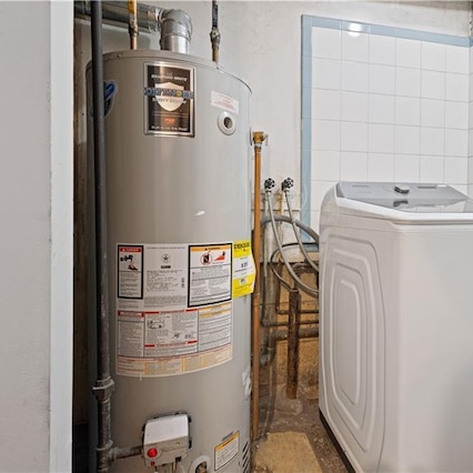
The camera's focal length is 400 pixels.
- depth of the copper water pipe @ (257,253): 1.50 m
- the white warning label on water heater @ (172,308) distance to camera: 1.07 m
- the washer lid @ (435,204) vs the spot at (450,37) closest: the washer lid @ (435,204)
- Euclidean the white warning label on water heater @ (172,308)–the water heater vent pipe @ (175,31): 0.81 m
